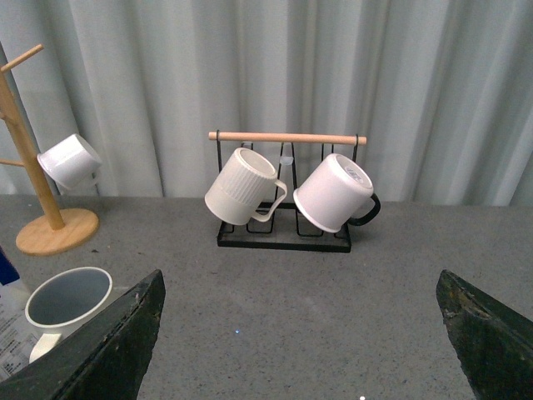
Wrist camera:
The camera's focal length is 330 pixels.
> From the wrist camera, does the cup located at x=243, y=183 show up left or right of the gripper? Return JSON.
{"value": "left"}
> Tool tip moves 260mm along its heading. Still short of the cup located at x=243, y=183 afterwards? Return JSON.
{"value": true}
